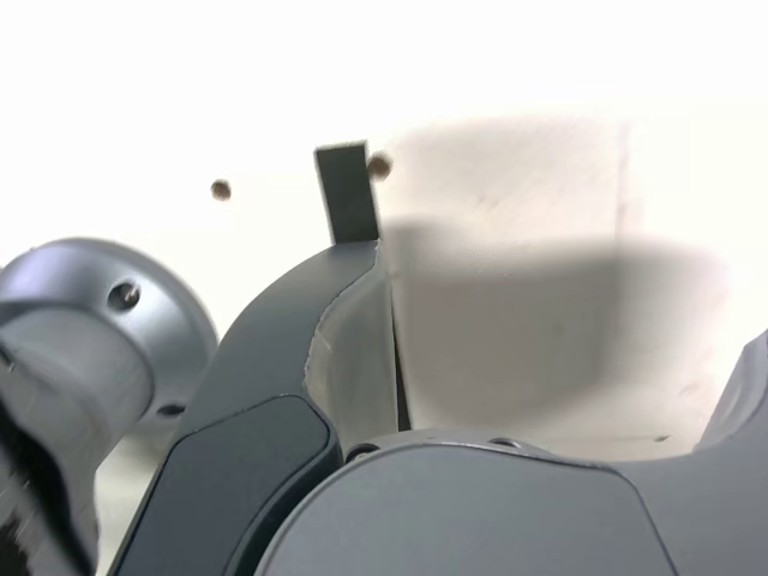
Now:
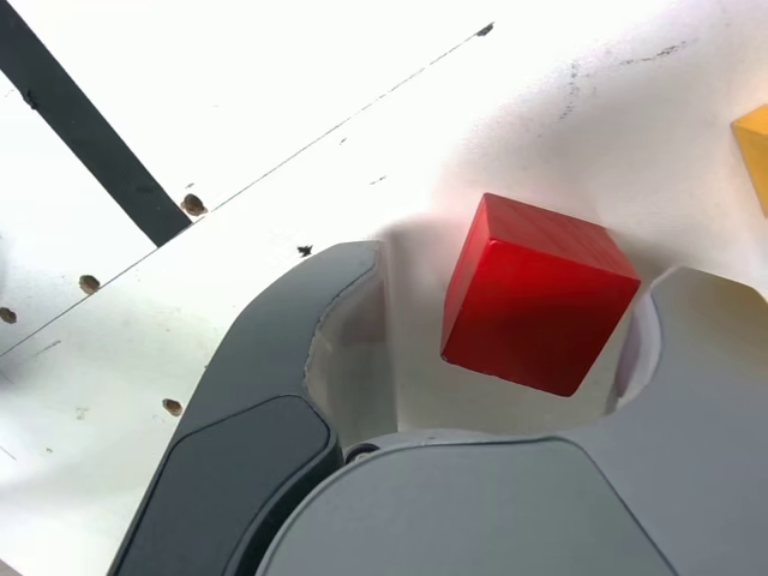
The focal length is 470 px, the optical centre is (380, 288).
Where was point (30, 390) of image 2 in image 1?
hidden
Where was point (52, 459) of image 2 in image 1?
hidden
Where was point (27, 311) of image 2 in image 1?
hidden
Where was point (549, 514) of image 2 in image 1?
on the gripper
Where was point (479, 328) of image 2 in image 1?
out of view
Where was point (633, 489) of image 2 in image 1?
on the gripper
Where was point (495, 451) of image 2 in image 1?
on the gripper
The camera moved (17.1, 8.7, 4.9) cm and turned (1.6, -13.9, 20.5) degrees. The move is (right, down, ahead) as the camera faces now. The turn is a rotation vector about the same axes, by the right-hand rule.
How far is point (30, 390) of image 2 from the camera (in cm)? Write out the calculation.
In image 1: hidden, so can't triangulate
Depth by eye ~ 22.9 cm
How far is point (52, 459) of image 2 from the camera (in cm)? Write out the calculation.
In image 1: hidden, so can't triangulate
Depth by eye ~ 25.4 cm
